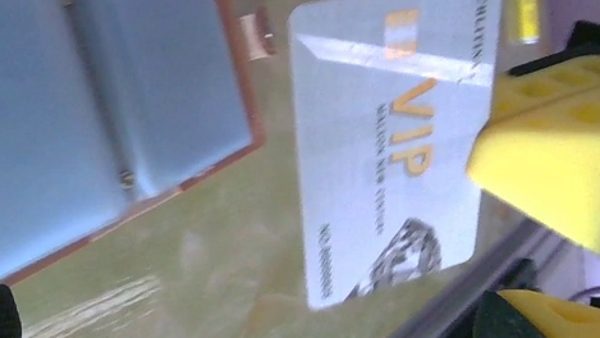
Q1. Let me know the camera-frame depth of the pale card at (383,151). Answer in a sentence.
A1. The pale card at (383,151) lies at roughly 125 millimeters from the camera.

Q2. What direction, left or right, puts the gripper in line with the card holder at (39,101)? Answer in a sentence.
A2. Horizontally, the card holder at (39,101) is offset from the gripper to the left.

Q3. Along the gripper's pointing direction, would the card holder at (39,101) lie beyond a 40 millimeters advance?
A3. yes

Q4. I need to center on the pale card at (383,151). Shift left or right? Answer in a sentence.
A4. To reach the pale card at (383,151), the hand has to go right.

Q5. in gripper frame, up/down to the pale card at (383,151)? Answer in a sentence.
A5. The end-effector-frame vertical offset from the gripper line to the pale card at (383,151) comes out to 6 millimeters up.

